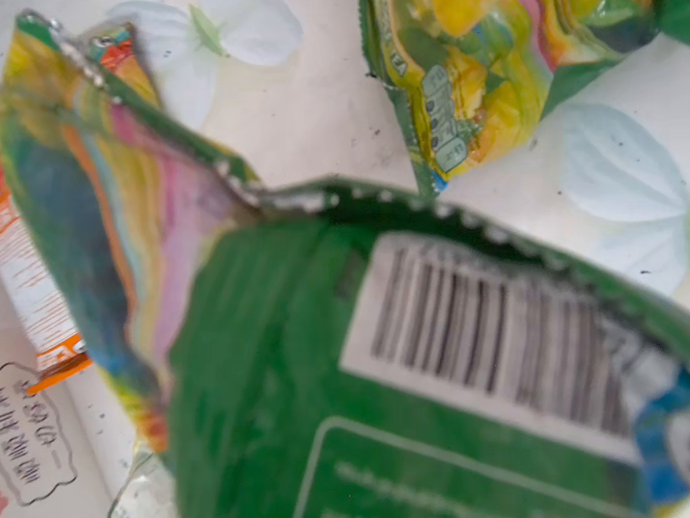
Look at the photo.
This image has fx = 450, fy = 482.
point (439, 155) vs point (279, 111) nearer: point (439, 155)
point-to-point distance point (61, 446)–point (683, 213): 32.6 cm
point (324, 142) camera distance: 22.2 cm
